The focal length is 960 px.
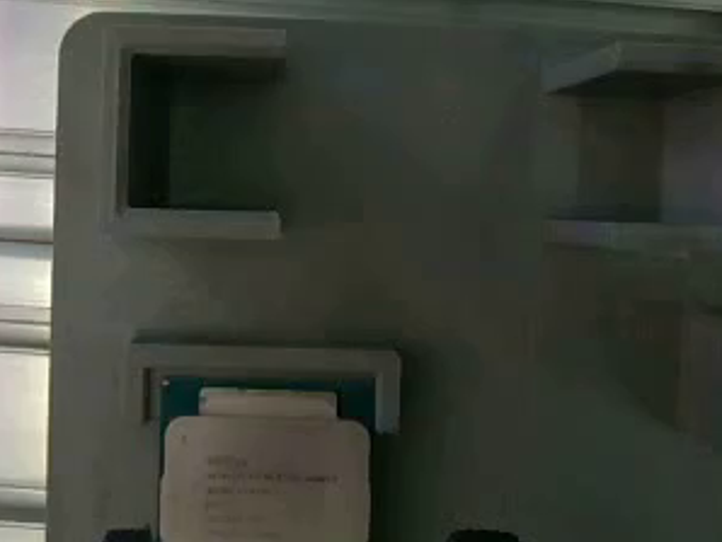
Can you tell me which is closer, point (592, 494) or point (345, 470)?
point (345, 470)

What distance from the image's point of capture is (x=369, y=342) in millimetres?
215

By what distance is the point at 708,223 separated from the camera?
20.3 centimetres

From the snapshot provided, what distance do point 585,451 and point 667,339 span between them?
31 millimetres

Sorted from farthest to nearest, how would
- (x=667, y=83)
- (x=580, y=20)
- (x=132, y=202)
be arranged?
1. (x=580, y=20)
2. (x=667, y=83)
3. (x=132, y=202)

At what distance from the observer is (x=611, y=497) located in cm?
22.7

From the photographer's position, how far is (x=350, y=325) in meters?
0.214

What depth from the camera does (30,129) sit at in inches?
8.13

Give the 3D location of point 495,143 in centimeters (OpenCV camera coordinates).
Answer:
(2.9, -2.8, 21.5)

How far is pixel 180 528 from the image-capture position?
0.198m

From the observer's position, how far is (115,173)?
0.168m

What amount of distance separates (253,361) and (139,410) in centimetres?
2.6

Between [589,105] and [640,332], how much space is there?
0.171 ft

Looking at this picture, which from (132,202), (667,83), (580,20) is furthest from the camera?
(580,20)

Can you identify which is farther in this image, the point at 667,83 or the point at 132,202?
the point at 667,83

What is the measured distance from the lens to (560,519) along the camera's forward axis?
0.226m

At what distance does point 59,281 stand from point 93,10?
0.200 feet

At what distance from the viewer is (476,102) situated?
0.214 m

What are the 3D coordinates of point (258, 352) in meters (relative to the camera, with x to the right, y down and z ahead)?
(-0.022, 0.017, 0.201)

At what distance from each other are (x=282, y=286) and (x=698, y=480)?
104 mm

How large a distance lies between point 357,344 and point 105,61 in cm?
8.4

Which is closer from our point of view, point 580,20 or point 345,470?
point 345,470

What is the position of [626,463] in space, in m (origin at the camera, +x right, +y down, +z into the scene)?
(0.059, 0.043, 0.227)
